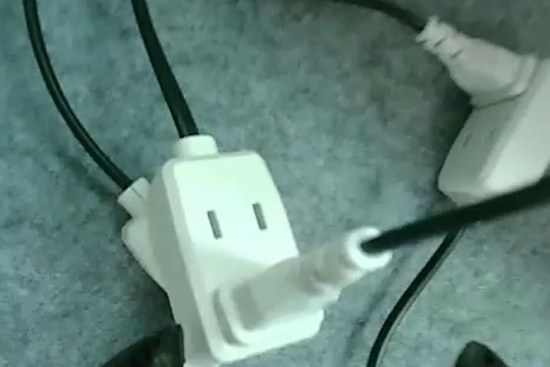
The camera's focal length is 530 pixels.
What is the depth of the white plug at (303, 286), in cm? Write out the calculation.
Actual size: about 1.4 cm
Edge pixels: (291, 258), (315, 313)
Apparent size = sqrt((315 - 291)^2 + (313 - 258)^2) = 60 px
Distance from the camera = focal length * actual size / apparent size = 530 * 1.4 / 60 = 12.4 cm
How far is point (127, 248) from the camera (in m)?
0.169
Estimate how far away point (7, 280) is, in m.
0.158
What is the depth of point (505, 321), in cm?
21.9
